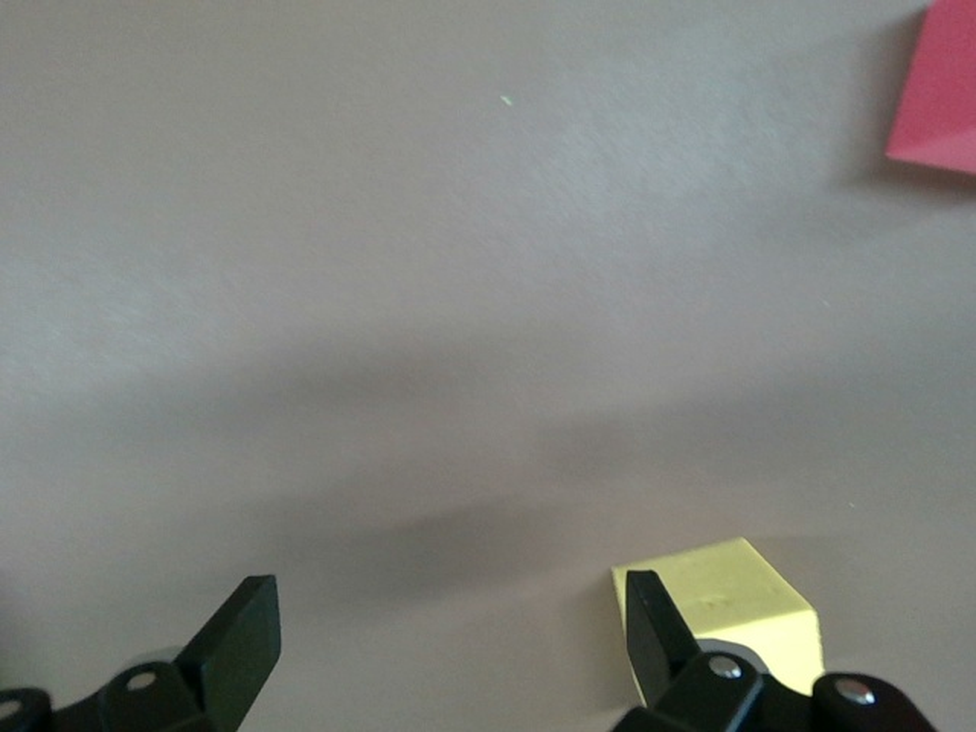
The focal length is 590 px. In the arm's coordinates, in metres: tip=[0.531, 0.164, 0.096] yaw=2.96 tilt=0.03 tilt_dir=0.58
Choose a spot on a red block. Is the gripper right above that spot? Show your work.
Red block: pixel (934, 133)
Where the gripper would land: (470, 471)
Offset right in the image: about 0.172 m
Offset up in the image: about 0.135 m
Image right, in the arm's axes = (cos(yaw), sin(yaw)) = (cos(2.96), sin(2.96)) = (-0.984, 0.181)
Image up, in the arm's axes = (-sin(yaw), cos(yaw)) = (-0.181, -0.984)
Move = offset right * image right + offset up * image up = 0.172 * (-0.984, 0.181) + 0.135 * (-0.181, -0.984) = (-0.194, -0.102) m
Goal = tip + move = (0.531, 0.164) + (-0.194, -0.102) = (0.337, 0.062) m
Distance to move = sqrt((-0.194)^2 + (-0.102)^2) = 0.219 m
Lined up (within 0.02 m)? 0.219 >= 0.02, so no
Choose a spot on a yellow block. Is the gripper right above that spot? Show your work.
Yellow block: pixel (729, 595)
Where the gripper would land: (470, 471)
Offset right in the image: about 0.104 m
Offset up in the image: about -0.043 m
Image right, in the arm's axes = (cos(yaw), sin(yaw)) = (cos(2.96), sin(2.96)) = (-0.984, 0.181)
Image up, in the arm's axes = (-sin(yaw), cos(yaw)) = (-0.181, -0.984)
Move = offset right * image right + offset up * image up = 0.104 * (-0.984, 0.181) + (-0.043) * (-0.181, -0.984) = (-0.095, 0.061) m
Goal = tip + move = (0.531, 0.164) + (-0.095, 0.061) = (0.436, 0.225) m
Distance to move = sqrt((-0.095)^2 + 0.061^2) = 0.113 m
Lined up (within 0.02 m)? 0.113 >= 0.02, so no
